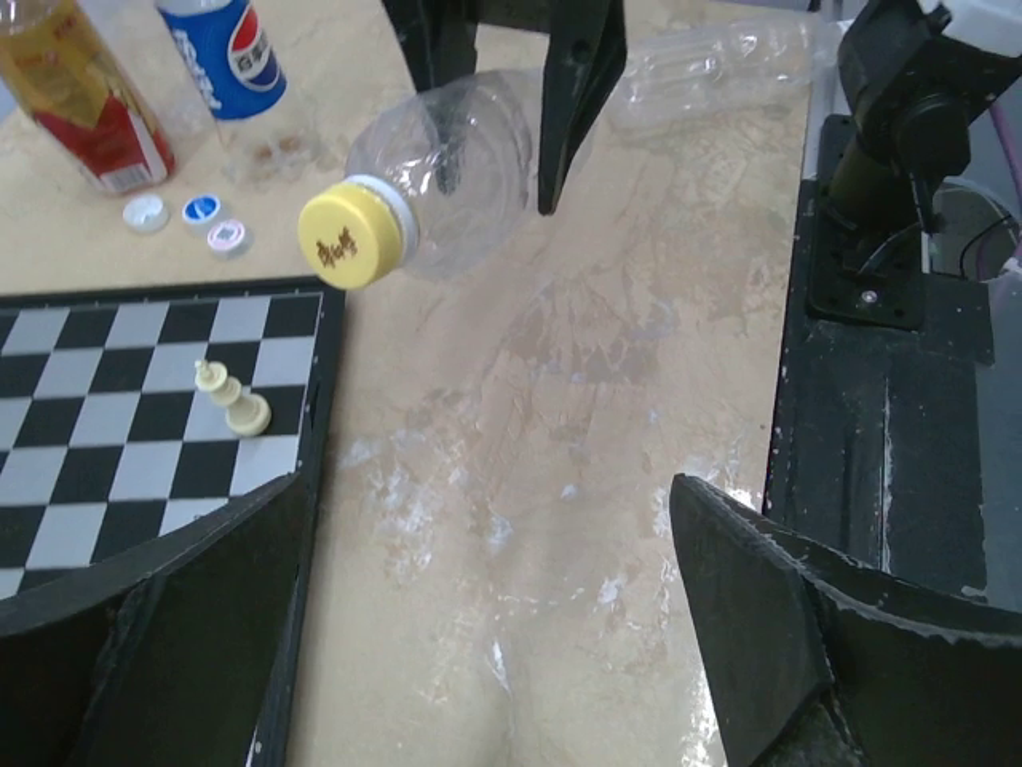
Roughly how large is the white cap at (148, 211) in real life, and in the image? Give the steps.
Physical span ≈ 3.1 cm
Endpoints: (132, 228), (161, 199)
Span in the image = √((161 − 132)² + (228 − 199)²) = 41 px
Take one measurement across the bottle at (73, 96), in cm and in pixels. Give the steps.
Physical span ≈ 7.2 cm
Endpoints: (36, 121), (118, 66)
Span in the image = √((118 − 36)² + (121 − 66)²) = 99 px
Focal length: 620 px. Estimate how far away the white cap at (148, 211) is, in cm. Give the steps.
Distance from the camera = focal length × physical span / span in the image = 620 × 3.1 / 41 = 46.9 cm
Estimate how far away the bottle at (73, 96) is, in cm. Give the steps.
Distance from the camera = focal length × physical span / span in the image = 620 × 7.2 / 99 = 45.1 cm
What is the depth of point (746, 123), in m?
0.508
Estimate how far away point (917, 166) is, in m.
0.347
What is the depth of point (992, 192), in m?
0.450
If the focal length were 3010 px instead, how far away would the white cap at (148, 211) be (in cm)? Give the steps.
Distance from the camera = focal length × physical span / span in the image = 3010 × 3.1 / 41 = 227.6 cm
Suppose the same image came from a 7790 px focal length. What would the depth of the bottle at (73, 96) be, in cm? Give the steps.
Distance from the camera = focal length × physical span / span in the image = 7790 × 7.2 / 99 = 566.5 cm
